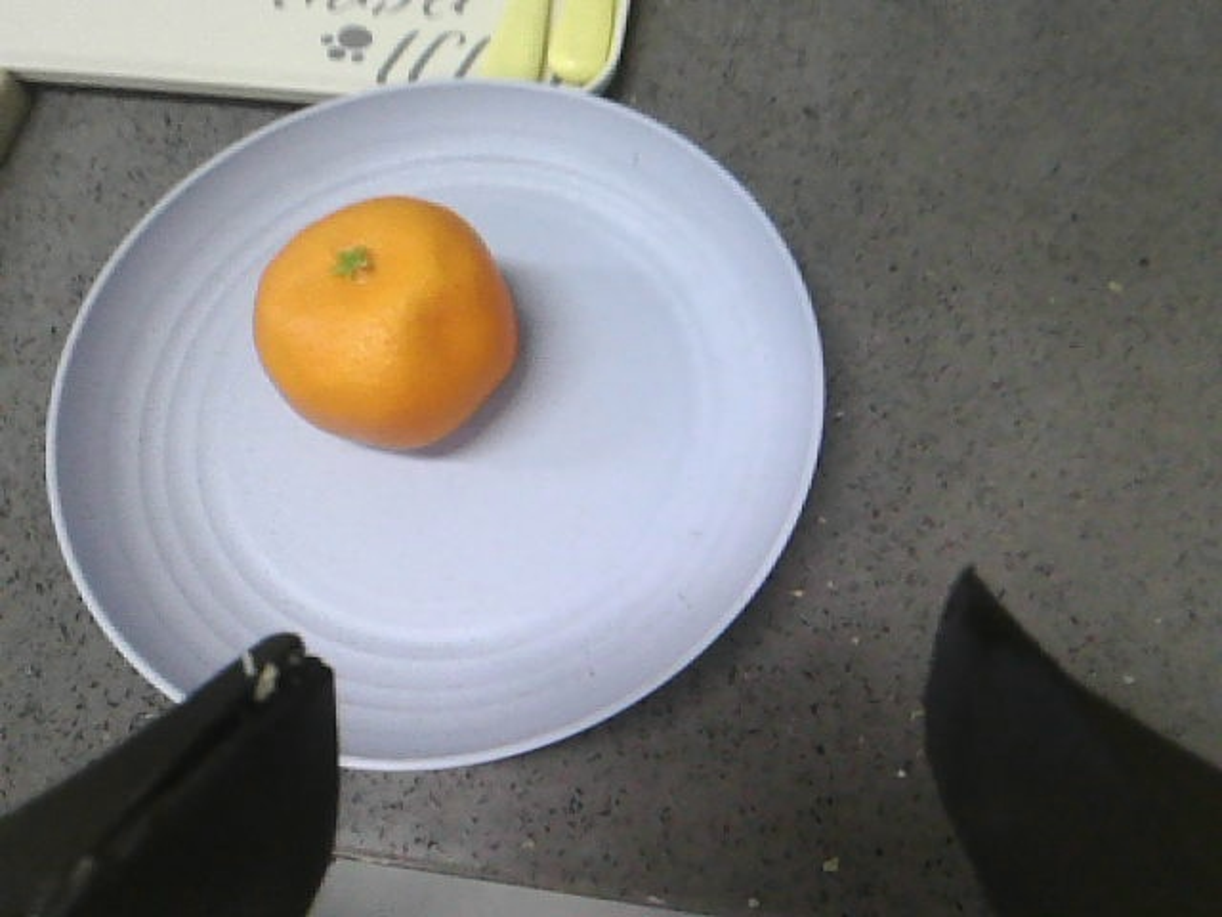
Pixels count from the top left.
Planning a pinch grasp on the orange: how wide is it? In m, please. 0.071
